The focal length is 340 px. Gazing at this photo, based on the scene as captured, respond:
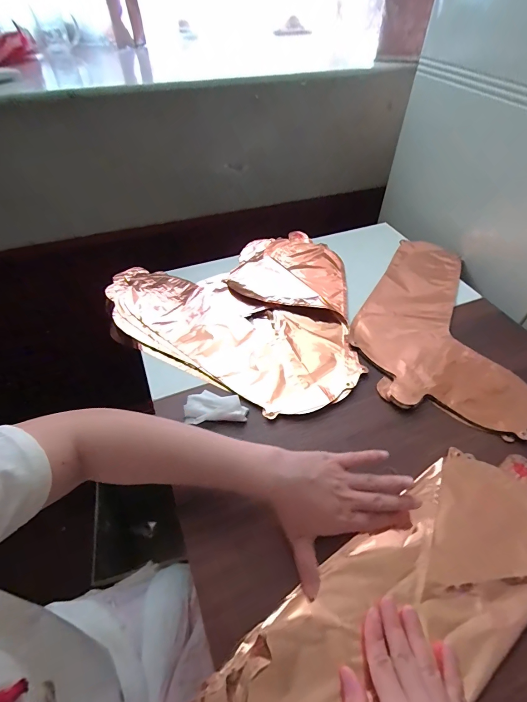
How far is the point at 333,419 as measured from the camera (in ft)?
1.420

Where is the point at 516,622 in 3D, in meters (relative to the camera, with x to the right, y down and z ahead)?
(0.219, 0.235, 0.296)

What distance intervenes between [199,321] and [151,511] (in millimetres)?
790

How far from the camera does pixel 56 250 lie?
78.8cm

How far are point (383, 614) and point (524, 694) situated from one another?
0.112m

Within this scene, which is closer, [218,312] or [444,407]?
[444,407]

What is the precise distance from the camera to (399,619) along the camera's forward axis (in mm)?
293

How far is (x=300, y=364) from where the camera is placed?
1.614 feet

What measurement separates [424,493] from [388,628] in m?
0.134

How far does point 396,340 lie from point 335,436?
19.5 centimetres

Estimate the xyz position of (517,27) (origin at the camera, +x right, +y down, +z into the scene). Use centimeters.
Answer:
(68.8, -87.7, 92.7)

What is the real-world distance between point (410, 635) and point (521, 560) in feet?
0.441

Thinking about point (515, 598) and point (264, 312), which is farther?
point (264, 312)

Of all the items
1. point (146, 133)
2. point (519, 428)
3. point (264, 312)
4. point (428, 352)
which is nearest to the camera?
point (519, 428)

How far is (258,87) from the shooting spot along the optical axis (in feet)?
2.465

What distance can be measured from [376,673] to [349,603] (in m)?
0.050

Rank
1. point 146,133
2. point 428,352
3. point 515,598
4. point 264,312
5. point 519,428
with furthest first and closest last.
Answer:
point 146,133 → point 264,312 → point 428,352 → point 519,428 → point 515,598

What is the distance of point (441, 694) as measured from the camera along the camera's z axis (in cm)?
25.5

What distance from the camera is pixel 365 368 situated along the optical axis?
485 mm

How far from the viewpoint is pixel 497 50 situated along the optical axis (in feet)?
3.212

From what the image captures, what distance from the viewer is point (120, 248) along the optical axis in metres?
0.862

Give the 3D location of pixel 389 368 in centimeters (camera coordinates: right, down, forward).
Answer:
(17.8, 2.5, 48.4)
